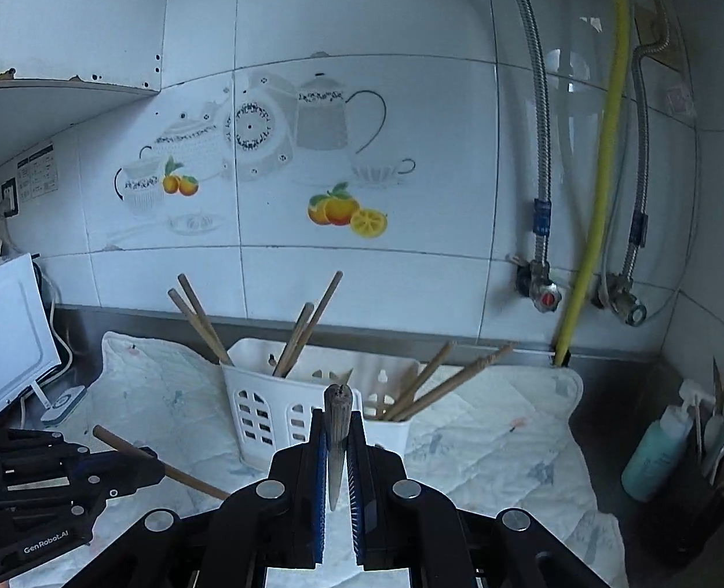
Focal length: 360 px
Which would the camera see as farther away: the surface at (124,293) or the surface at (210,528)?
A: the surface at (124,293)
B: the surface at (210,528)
A
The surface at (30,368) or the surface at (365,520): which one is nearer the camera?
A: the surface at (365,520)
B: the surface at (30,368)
A
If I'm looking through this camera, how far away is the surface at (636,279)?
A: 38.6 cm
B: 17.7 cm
A
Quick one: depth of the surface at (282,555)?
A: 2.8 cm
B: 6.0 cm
B
